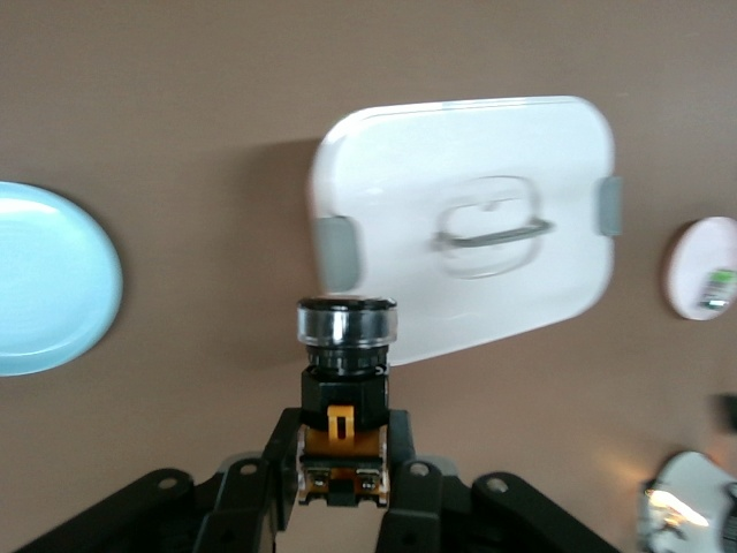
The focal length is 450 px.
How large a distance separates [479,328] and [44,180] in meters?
0.453

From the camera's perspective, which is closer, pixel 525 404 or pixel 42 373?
pixel 42 373

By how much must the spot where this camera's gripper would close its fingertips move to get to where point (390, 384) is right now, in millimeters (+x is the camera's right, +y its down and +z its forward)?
(36, 77, 443)

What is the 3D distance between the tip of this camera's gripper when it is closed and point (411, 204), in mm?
276

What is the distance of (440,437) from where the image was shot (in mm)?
654

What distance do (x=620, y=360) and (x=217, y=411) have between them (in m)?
0.658

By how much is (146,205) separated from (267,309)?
0.562ft

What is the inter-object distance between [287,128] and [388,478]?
0.444 meters

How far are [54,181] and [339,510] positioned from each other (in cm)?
52.3

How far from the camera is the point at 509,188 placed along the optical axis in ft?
1.437

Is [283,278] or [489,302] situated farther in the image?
[283,278]

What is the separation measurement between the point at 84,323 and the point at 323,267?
0.865 feet

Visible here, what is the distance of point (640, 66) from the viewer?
66.9 centimetres

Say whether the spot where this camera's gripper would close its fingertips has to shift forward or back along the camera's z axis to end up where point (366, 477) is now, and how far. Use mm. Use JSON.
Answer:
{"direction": "back", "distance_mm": 30}

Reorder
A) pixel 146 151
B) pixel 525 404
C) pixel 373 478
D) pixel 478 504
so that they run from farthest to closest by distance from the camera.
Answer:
pixel 525 404
pixel 146 151
pixel 373 478
pixel 478 504

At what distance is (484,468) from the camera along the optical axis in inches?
27.39

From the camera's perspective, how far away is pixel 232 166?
48.7 centimetres

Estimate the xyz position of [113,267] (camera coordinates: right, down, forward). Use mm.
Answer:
(-262, -14, 450)

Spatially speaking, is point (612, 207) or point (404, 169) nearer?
point (404, 169)

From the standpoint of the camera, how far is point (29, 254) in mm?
427

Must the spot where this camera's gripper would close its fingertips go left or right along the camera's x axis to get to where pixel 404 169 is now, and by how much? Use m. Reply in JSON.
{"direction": "right", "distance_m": 0.039}

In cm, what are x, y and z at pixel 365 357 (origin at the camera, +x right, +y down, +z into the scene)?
(-0.2, 2.4, 13.8)

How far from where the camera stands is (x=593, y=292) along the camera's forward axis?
0.510 metres

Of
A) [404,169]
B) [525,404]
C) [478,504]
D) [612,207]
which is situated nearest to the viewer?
[478,504]

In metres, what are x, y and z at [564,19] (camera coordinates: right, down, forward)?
(0.264, -0.360, 0.607)

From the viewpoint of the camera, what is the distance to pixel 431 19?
0.538 meters

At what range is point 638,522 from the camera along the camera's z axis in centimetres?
86.6
